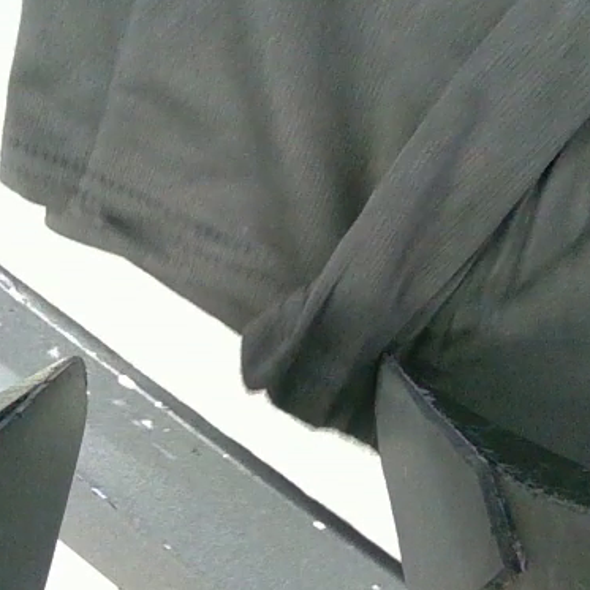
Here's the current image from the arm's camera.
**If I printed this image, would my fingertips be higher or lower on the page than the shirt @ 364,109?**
lower

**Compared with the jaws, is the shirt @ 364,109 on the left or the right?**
right

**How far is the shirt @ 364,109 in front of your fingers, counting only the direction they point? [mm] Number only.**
34

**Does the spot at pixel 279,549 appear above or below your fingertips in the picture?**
below

